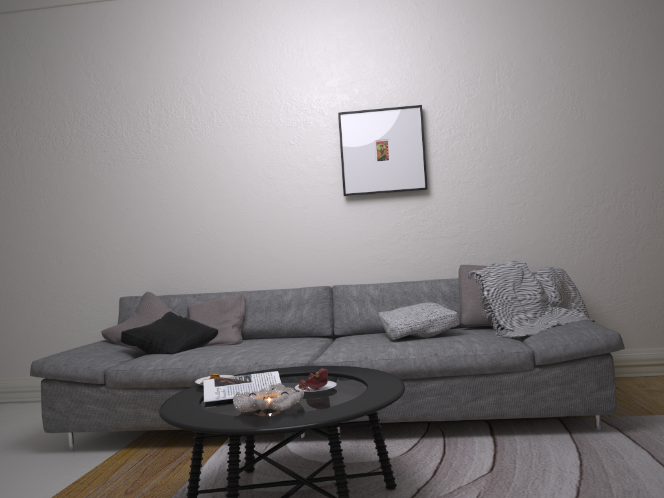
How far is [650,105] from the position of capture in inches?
149

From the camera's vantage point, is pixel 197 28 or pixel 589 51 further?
pixel 197 28

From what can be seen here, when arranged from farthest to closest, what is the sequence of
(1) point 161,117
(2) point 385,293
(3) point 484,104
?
(1) point 161,117 > (3) point 484,104 > (2) point 385,293

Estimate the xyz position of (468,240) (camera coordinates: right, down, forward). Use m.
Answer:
(0.78, -0.06, 3.94)

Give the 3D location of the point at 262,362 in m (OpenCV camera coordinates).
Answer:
(-0.48, 0.58, 2.97)

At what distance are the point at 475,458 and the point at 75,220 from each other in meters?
3.31

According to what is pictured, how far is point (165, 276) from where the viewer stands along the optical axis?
4.18m

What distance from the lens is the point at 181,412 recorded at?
6.76 feet

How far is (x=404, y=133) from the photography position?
3.91 m

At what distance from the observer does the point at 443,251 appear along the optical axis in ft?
13.0

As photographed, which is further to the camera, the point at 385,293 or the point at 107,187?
the point at 107,187

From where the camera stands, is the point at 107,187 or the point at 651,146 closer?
the point at 651,146

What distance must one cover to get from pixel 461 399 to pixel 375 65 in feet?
7.76

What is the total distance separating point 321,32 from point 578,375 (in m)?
2.81

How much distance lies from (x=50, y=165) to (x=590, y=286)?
3963 mm

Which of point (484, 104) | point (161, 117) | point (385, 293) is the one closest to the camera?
point (385, 293)

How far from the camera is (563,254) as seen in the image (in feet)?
12.7

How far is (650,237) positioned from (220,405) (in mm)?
3042

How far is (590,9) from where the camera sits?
3.83m

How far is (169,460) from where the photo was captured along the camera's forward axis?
9.32 feet

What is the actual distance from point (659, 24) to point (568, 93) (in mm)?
721

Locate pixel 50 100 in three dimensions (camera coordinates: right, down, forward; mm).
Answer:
(-2259, -1110, 4266)

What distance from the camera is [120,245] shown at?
13.8 ft
